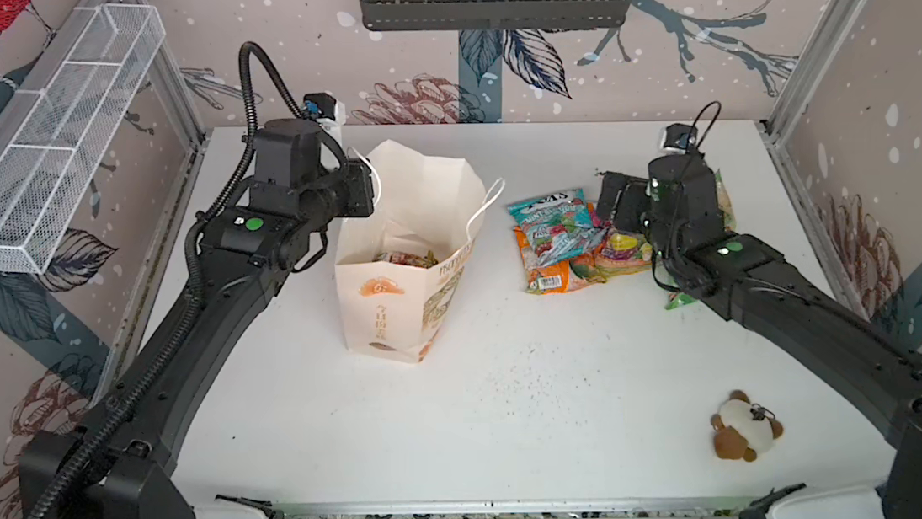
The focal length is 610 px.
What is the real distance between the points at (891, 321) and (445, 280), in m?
0.723
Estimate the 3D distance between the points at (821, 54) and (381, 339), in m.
0.925
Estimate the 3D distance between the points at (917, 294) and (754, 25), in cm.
50.6
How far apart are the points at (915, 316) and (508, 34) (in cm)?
77.6
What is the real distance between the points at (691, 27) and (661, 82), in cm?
12.7
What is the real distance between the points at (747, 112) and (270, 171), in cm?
101.9
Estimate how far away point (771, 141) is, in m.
1.257
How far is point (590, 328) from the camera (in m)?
0.959
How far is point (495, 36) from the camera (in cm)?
112.2
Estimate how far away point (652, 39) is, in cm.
112.1
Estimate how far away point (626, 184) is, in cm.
76.3
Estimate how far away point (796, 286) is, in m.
0.557
